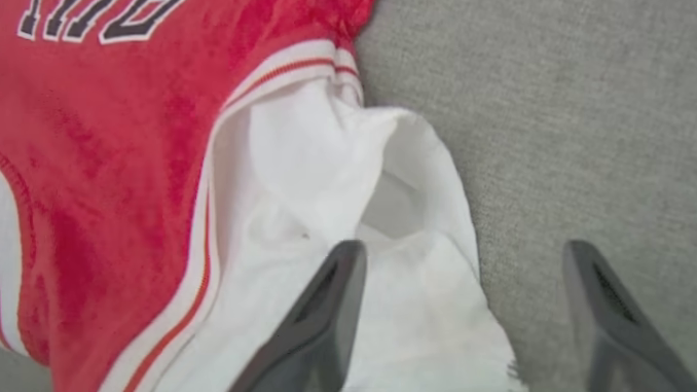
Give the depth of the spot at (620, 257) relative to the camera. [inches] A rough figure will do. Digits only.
6
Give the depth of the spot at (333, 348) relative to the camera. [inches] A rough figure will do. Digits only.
3
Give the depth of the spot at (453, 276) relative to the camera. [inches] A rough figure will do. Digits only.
6
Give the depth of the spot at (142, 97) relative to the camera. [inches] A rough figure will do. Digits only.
8
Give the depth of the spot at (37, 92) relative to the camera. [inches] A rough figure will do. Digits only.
9
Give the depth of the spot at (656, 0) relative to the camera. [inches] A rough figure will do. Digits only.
6
